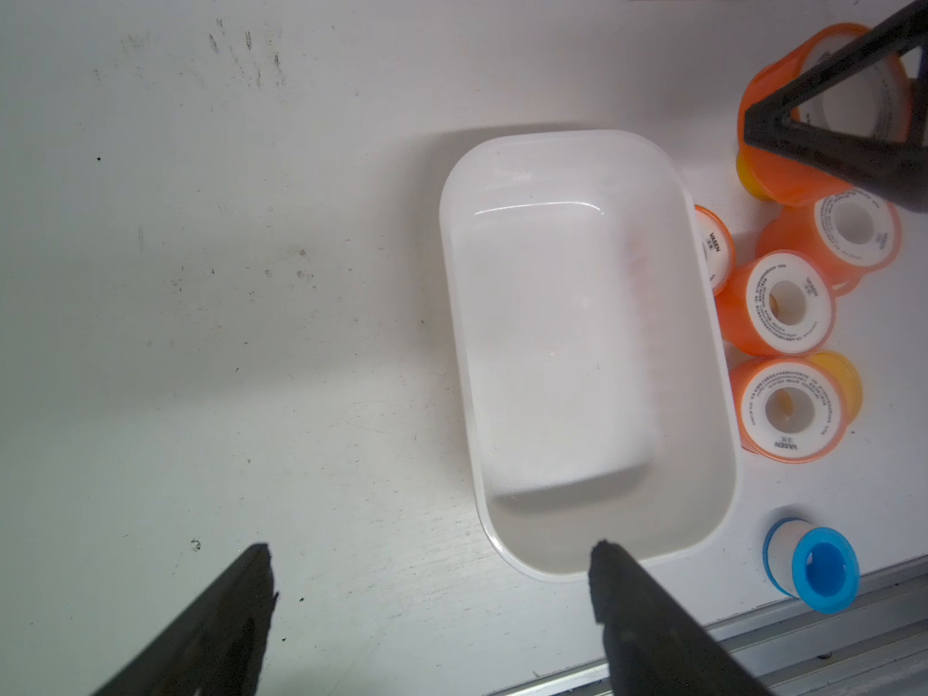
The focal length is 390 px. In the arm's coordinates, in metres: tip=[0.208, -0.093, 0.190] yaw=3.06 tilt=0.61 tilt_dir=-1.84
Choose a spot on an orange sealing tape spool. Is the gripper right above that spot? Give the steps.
Orange sealing tape spool: at (774, 303)
Going straight down, the gripper lands at: (413, 457)
Gap right in the image ≈ 0.274 m
Gap up in the image ≈ 0.104 m
Image right, in the arm's axes = (cos(yaw), sin(yaw)) = (cos(3.06), sin(3.06)) = (-0.997, 0.082)
Image up, in the arm's axes = (-sin(yaw), cos(yaw)) = (-0.082, -0.997)
Move = gap right · image right + gap up · image up = 0.274 · (-0.997, 0.082) + 0.104 · (-0.082, -0.997) = (-0.282, -0.081) m
Target = tip + move = (0.208, -0.093) + (-0.282, -0.081) = (-0.074, -0.174) m
Length of the move = √((-0.282)² + (-0.081)²) = 0.293 m
Lined up (within 0.02 m)? 0.293 ≥ 0.02, so no
